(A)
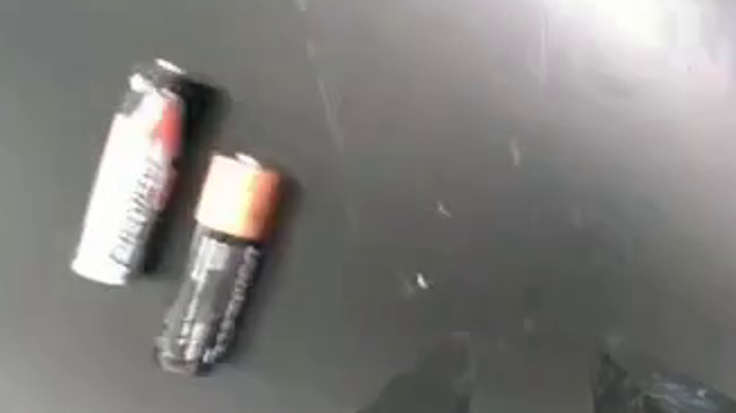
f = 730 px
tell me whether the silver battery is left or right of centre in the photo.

Left

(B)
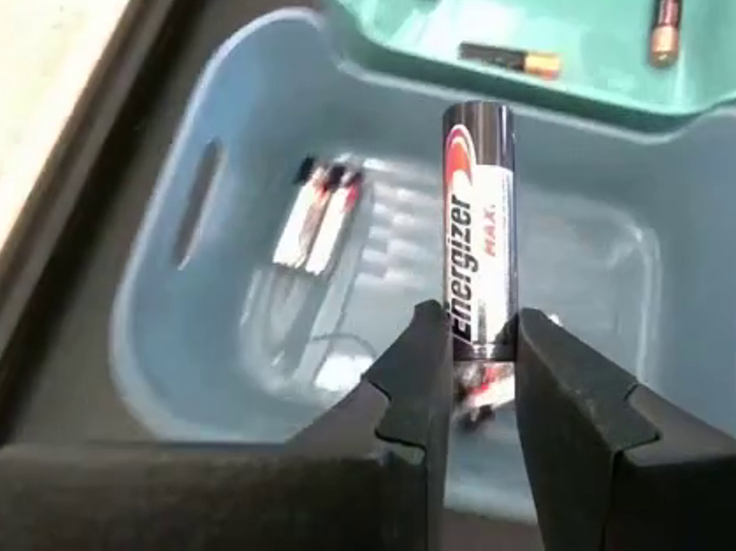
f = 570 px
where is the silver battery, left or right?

Right

